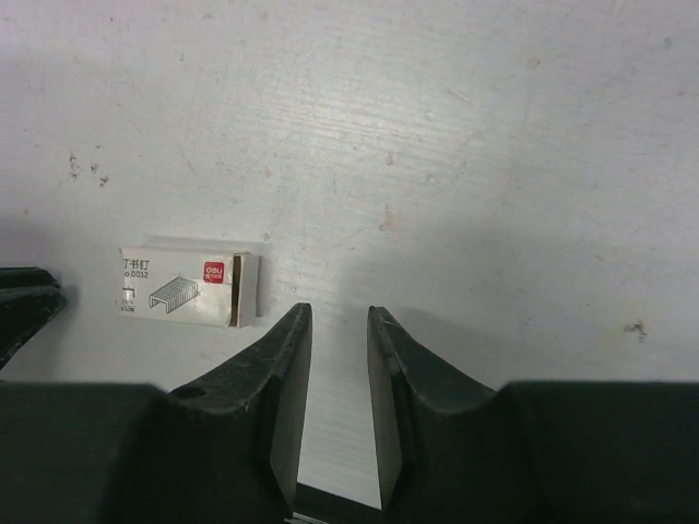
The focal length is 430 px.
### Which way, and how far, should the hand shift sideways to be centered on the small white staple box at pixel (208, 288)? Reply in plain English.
That's 5.3 cm to the left.

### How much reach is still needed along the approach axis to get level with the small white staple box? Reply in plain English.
Estimated 2.1 cm.

